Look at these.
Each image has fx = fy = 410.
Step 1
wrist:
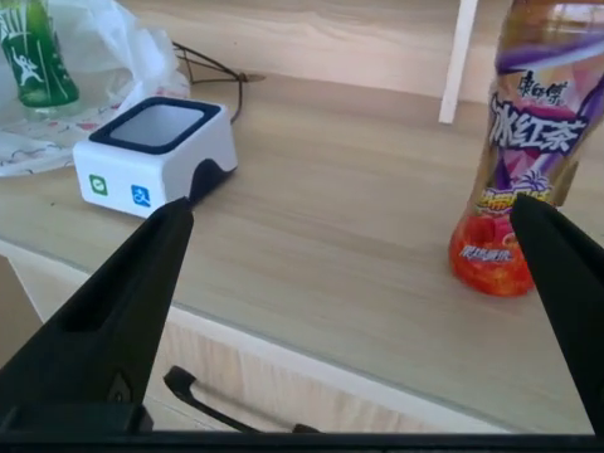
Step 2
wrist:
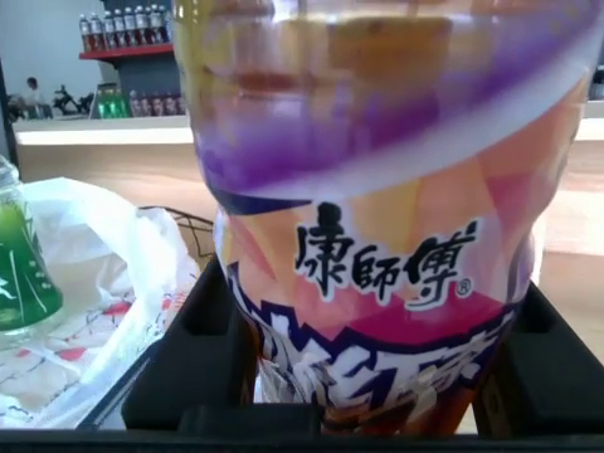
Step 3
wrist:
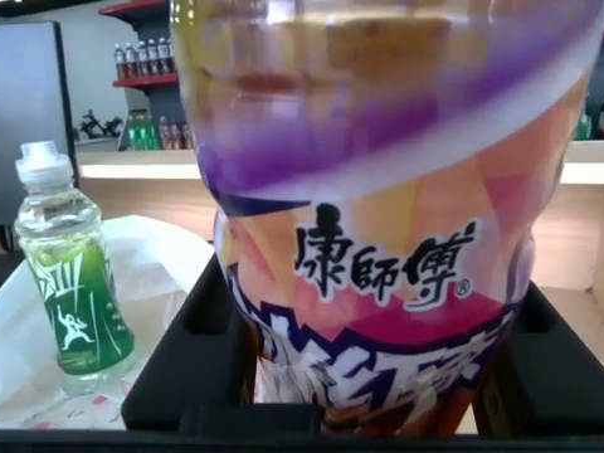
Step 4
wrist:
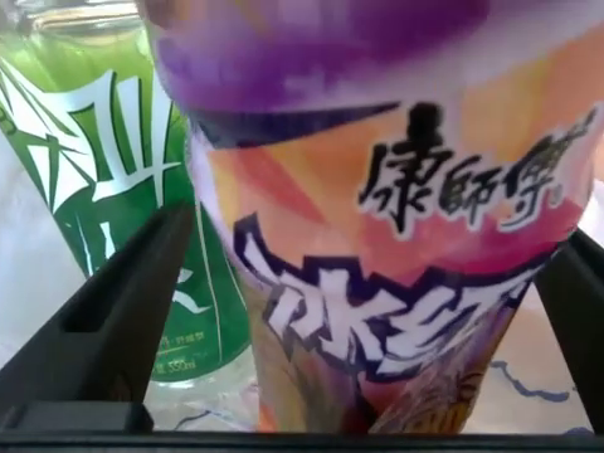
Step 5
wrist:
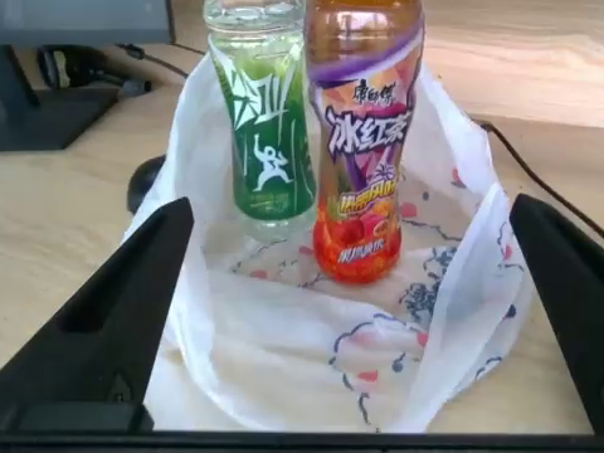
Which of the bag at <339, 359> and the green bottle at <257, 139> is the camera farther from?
green bottle
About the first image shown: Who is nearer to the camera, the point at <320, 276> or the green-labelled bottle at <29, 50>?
point at <320, 276>
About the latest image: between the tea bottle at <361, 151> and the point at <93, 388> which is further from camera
tea bottle at <361, 151>
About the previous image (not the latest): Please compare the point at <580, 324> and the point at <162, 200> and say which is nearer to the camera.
point at <580, 324>
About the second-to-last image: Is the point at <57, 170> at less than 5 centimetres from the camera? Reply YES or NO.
NO.
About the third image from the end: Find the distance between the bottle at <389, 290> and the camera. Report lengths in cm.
6.3
